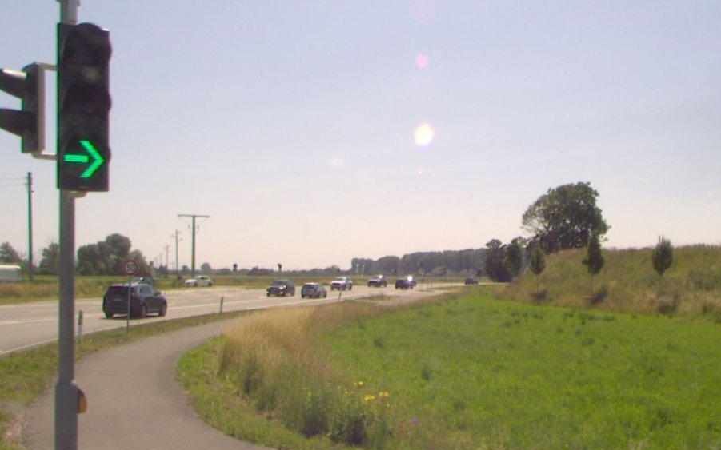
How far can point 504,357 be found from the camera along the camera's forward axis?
89.7 ft

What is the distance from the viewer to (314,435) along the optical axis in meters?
10.6

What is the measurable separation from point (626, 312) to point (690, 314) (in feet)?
29.1

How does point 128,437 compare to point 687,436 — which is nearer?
point 128,437

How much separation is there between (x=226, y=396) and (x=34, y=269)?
200ft

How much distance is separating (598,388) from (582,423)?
16.5 ft

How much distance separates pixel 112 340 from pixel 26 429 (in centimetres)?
1676

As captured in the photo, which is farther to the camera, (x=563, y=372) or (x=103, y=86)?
(x=563, y=372)

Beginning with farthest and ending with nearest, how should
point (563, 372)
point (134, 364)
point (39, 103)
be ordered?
point (563, 372)
point (134, 364)
point (39, 103)

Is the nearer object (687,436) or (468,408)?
(687,436)

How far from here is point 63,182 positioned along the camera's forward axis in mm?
5680

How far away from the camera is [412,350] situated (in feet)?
100

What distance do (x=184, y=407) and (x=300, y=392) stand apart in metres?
2.41

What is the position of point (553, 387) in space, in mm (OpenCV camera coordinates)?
(5295, 4279, 20985)

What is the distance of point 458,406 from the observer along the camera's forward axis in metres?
17.2

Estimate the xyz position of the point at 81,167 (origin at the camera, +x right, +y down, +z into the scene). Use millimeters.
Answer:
(-1963, -380, 5749)

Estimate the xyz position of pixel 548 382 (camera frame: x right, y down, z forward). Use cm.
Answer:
(526, 422, 2134)

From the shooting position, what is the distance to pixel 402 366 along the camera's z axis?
81.7 ft

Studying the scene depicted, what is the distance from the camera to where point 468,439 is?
14.2 meters

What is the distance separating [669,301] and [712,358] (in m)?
31.2

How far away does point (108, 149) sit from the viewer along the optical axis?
19.0 feet

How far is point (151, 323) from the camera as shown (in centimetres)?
3535

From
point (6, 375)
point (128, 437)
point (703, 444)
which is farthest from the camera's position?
point (6, 375)
